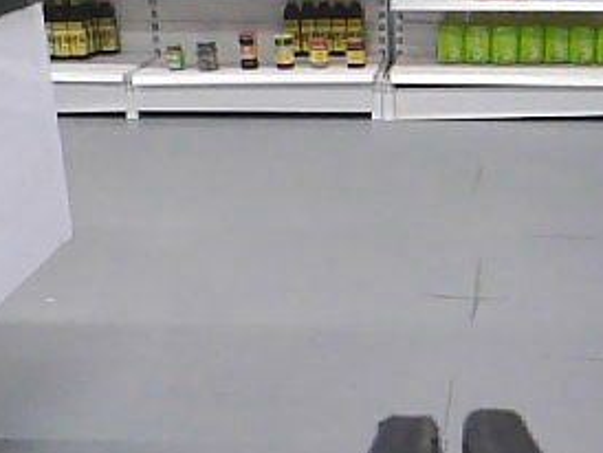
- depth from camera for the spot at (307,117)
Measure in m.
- about 3.98 m
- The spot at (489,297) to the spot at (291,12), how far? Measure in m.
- about 2.00 m
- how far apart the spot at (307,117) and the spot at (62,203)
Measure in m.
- about 2.07 m
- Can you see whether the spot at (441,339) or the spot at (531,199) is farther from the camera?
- the spot at (531,199)
